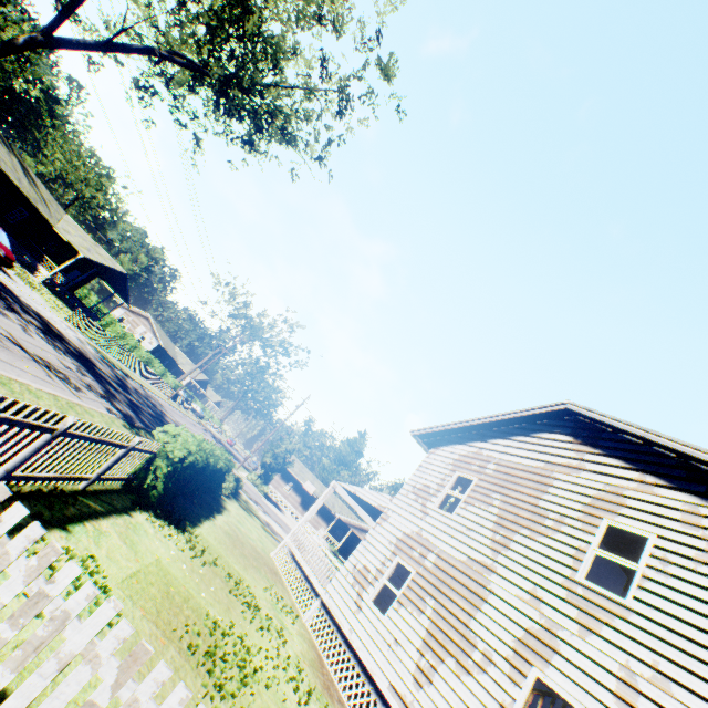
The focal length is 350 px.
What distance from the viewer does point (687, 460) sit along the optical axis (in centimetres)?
807

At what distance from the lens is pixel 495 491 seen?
11.0 m

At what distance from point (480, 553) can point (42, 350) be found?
1650 centimetres

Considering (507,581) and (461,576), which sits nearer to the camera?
(507,581)

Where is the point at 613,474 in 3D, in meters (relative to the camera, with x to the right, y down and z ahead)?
(6.56, 3.04, 8.95)

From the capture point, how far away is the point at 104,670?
2383mm

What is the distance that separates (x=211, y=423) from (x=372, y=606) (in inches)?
2748

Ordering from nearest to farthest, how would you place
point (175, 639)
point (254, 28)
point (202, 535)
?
point (175, 639) < point (202, 535) < point (254, 28)

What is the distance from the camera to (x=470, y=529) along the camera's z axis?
1046 centimetres

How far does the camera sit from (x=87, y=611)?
14.5ft

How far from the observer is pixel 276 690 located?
6.60 meters

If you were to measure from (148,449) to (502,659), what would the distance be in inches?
353

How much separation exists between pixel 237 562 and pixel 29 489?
7.47m

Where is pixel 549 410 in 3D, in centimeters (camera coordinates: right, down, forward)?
(631, 184, 1144)

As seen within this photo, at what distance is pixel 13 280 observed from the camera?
21531 millimetres

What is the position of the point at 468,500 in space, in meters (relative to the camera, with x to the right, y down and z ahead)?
(3.68, 4.71, 11.38)

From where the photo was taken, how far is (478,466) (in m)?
12.3

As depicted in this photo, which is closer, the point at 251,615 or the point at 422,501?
the point at 251,615

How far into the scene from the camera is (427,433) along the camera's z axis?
15188 millimetres

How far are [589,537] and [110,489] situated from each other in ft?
36.0

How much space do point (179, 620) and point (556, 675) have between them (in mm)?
6953

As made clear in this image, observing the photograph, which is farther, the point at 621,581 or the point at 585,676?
the point at 621,581

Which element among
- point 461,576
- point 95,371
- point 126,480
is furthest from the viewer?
point 95,371
